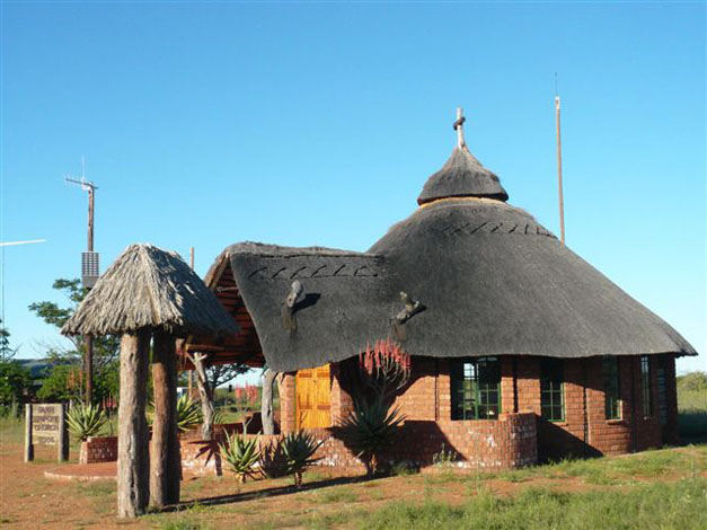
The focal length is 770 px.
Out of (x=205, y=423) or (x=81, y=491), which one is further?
(x=205, y=423)

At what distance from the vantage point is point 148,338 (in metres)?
12.5

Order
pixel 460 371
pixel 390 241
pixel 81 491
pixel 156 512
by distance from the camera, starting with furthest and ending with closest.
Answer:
pixel 390 241 → pixel 460 371 → pixel 81 491 → pixel 156 512

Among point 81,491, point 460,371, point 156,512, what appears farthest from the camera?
point 460,371

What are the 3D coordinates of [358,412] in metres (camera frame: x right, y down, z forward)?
(0.09, 3.09, 16.27)

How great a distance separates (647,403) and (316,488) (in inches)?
402

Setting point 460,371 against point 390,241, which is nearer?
point 460,371

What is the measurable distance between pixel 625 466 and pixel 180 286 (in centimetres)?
973

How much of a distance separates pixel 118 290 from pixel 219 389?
5121 cm

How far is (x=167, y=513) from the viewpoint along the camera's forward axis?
39.7 feet

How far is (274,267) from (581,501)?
10.2 m

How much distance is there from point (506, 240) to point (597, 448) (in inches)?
237

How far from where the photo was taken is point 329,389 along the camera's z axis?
1920 centimetres

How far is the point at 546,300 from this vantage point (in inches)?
741

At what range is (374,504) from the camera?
40.5 feet

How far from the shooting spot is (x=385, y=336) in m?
17.5

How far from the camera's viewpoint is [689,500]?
1048 centimetres

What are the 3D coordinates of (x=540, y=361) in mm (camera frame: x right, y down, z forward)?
(4359, 2245, 18031)

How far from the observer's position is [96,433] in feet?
71.2

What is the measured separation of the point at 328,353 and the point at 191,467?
3.81 m

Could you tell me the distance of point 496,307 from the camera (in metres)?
18.2

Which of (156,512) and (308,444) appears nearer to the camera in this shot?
(156,512)

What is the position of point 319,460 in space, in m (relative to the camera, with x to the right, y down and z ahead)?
(-0.71, 4.12, 16.30)
